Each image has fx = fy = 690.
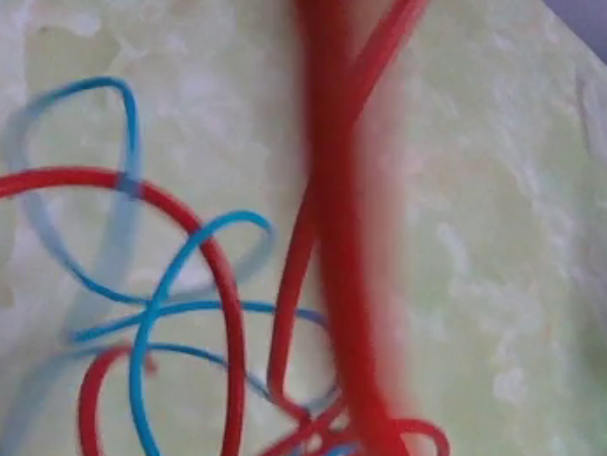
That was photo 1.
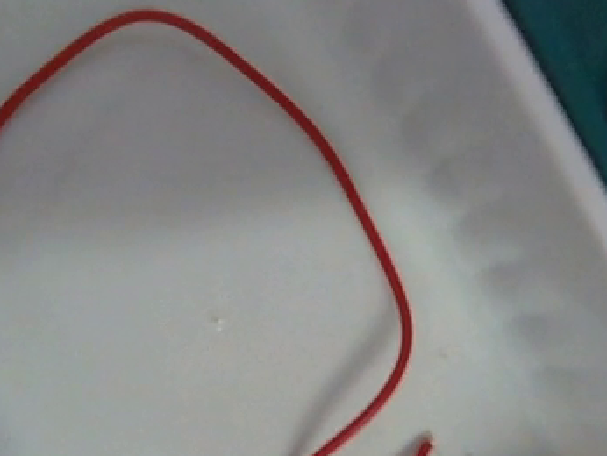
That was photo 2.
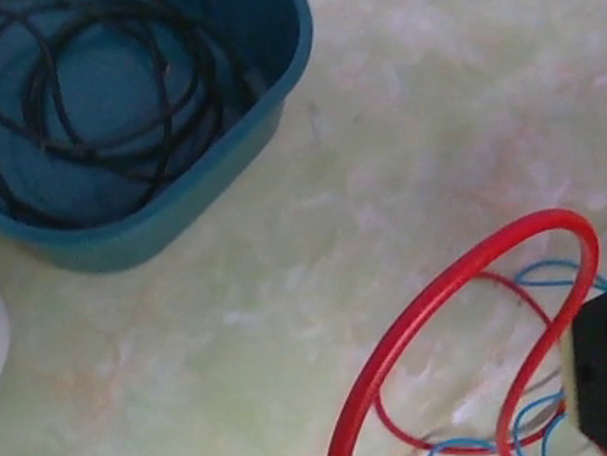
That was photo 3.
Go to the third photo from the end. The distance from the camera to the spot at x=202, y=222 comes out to 22.8 centimetres.
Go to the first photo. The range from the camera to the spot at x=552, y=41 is 43.3 centimetres.
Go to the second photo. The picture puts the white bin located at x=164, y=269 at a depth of 18.8 centimetres.
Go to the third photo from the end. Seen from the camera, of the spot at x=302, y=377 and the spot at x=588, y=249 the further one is the spot at x=588, y=249.
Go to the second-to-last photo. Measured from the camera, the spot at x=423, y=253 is 19.0 centimetres away.
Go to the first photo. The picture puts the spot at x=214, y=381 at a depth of 20.4 centimetres.
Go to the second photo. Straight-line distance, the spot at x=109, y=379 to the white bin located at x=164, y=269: 3.3 centimetres.
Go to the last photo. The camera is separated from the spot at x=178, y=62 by 35.6 centimetres.
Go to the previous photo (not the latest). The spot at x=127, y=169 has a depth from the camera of 19.1 centimetres.
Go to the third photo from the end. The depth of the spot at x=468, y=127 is 34.0 centimetres.
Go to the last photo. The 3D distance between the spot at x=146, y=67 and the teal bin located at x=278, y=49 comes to 7.3 centimetres.
